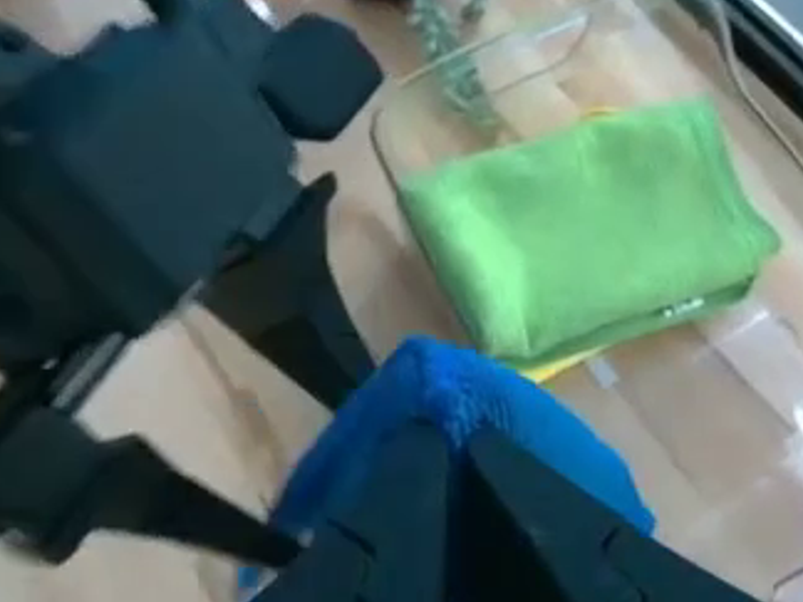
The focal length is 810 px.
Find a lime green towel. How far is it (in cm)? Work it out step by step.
Location: (591, 231)
Edges: (443, 281), (738, 188)
Size in pixels = √((738 − 443)² + (281 − 188)²) = 309 px
Real size ≈ 14.5 cm
Distance = focal length × real size ÷ size in pixels = 810 × 14.5 ÷ 309 = 38.0 cm
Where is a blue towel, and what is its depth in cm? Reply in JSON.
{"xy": [437, 382], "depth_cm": 10.7}
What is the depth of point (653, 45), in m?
0.477
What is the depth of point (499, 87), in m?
0.473
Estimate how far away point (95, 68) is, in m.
0.130
